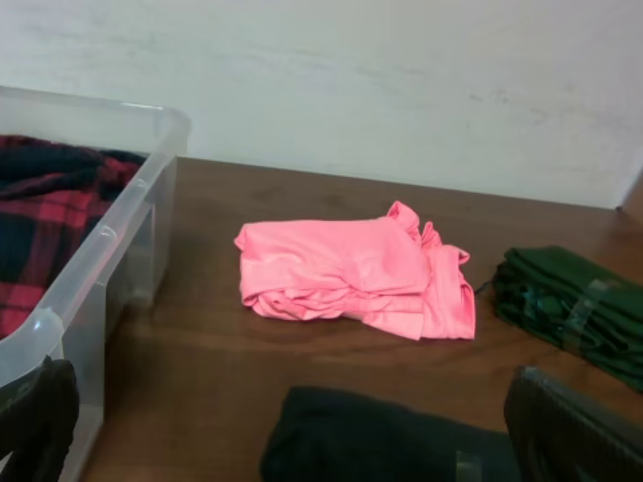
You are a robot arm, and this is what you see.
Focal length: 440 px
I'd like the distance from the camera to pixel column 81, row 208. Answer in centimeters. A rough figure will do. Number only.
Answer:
25
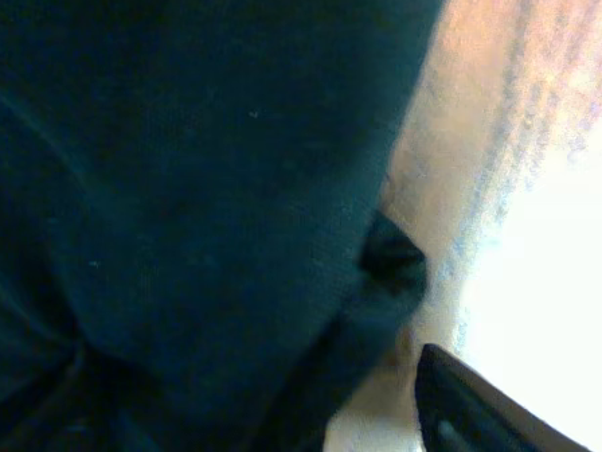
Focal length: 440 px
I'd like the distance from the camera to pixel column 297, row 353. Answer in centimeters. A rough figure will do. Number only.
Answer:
9
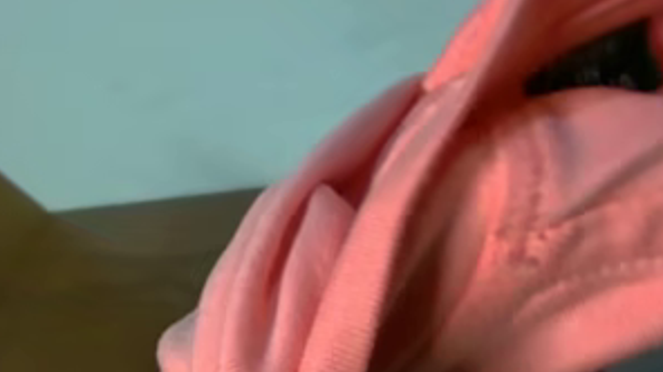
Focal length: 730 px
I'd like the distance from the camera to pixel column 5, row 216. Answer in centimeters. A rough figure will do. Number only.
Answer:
95
